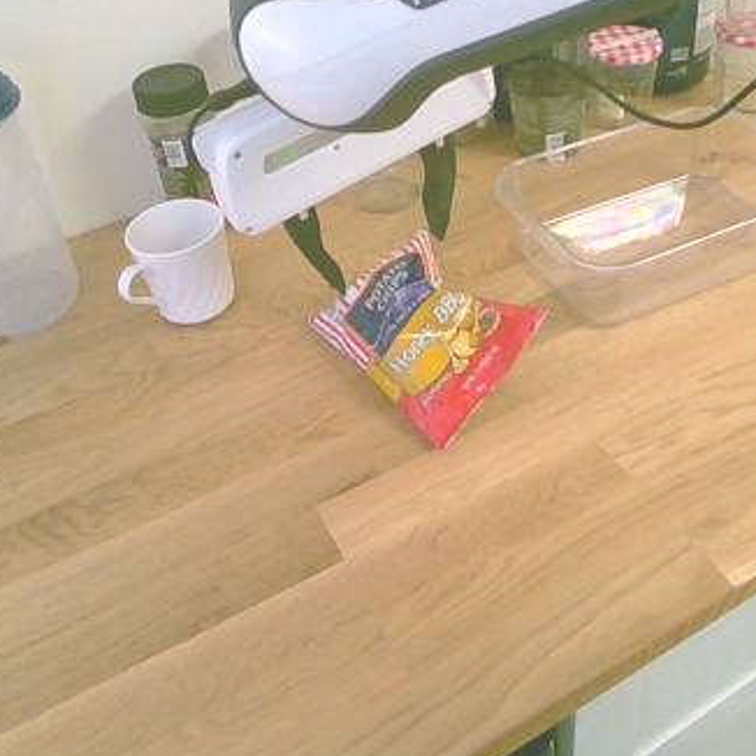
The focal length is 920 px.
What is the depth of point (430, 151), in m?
0.637
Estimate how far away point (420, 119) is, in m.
0.605
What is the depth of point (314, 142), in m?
0.571
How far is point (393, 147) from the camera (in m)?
0.605
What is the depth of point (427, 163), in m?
0.642
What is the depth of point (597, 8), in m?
0.323
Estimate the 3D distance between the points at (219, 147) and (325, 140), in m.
0.069
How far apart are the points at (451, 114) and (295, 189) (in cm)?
11.8
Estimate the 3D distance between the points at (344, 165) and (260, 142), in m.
0.065
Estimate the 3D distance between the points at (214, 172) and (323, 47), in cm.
20.7
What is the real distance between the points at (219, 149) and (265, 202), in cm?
5.0
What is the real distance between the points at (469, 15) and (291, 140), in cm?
24.2
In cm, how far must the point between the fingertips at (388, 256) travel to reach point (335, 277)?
5.2
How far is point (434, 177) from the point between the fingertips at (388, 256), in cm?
7.6
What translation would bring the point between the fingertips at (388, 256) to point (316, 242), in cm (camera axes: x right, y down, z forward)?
-4.5, -1.0, -6.4
